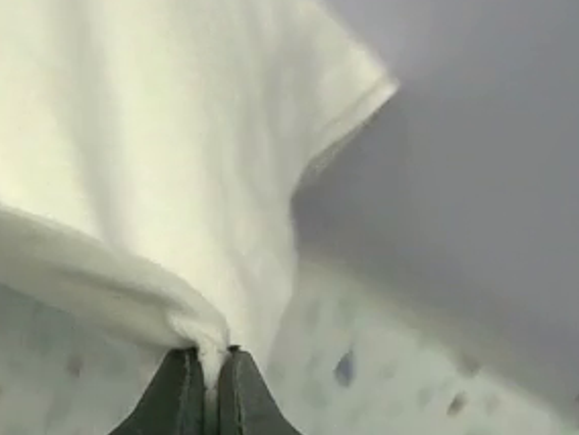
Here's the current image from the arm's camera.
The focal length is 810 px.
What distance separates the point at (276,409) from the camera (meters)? 0.112 metres
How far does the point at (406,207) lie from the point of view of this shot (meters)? 0.500 metres
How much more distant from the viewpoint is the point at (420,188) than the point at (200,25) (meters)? 0.083 metres
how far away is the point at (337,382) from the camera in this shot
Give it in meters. 0.497 metres
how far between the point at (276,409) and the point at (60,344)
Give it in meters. 0.341 metres
